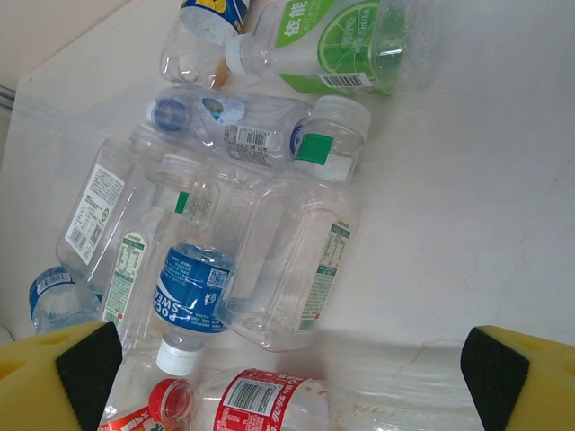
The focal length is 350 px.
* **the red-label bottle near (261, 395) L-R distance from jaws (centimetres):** 1.6 to the left
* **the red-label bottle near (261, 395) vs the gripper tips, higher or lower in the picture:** lower
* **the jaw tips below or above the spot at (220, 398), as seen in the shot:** above
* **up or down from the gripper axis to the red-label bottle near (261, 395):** down
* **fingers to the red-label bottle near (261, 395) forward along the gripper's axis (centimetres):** 6.5
